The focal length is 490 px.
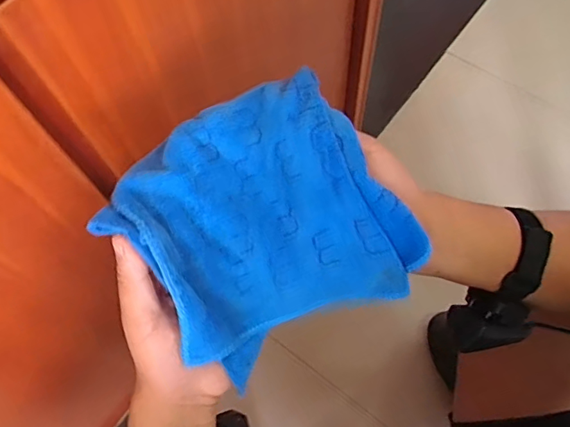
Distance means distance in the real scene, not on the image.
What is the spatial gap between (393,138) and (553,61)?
38.5cm

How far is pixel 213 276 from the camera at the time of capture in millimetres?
333

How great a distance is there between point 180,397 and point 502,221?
0.27 metres

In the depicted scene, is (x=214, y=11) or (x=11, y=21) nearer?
(x=11, y=21)

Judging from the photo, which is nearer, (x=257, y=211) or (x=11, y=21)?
(x=11, y=21)

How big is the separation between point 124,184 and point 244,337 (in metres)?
0.14

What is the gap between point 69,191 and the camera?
1.314ft

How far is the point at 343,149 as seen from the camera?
32.0cm

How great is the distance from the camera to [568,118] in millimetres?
1139

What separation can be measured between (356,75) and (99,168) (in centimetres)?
47.0

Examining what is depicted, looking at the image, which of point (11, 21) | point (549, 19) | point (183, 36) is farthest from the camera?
point (549, 19)

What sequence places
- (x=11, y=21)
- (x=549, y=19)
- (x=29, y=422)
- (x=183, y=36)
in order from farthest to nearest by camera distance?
(x=549, y=19)
(x=29, y=422)
(x=183, y=36)
(x=11, y=21)

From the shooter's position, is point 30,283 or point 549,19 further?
point 549,19

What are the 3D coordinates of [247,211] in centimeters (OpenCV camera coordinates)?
(-2.6, -0.2, 33.6)

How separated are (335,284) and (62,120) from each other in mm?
244

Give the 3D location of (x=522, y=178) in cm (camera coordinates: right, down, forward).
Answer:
(56.0, -8.3, 115.0)

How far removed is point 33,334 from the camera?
0.48 m

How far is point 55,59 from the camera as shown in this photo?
315mm

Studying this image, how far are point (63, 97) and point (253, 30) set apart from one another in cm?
21.7

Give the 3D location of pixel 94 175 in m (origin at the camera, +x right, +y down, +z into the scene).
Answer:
(-0.168, -0.034, 0.428)

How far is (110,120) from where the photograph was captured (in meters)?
0.39

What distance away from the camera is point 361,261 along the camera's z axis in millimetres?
327

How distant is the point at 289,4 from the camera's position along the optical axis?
0.51 meters
